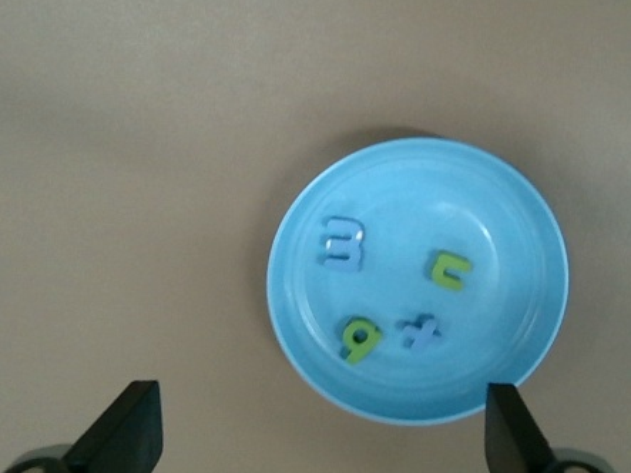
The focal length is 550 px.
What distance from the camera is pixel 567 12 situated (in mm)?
337

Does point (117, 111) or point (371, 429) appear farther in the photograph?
point (371, 429)

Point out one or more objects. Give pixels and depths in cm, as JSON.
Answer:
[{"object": "blue plate", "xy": [510, 228], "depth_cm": 36.5}]

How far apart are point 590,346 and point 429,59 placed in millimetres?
240

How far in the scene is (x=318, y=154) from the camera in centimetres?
37.2

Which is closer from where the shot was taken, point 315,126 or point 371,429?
point 315,126

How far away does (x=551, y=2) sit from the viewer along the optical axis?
1.104 feet

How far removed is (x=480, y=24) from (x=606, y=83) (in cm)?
9.3

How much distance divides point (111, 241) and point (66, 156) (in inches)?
2.57

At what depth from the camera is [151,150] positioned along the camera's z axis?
379mm

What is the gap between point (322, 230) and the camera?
0.376m

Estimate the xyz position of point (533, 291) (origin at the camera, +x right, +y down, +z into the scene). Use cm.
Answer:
(15.0, 3.8, 37.2)

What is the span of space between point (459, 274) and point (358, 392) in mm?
110

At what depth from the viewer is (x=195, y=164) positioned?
0.379m

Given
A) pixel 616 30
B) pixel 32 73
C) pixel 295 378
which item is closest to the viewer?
pixel 616 30

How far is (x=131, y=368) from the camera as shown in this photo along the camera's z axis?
1.385 ft

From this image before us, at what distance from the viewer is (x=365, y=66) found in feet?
1.164

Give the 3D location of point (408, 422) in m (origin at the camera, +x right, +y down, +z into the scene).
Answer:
(0.065, 0.129, 0.387)
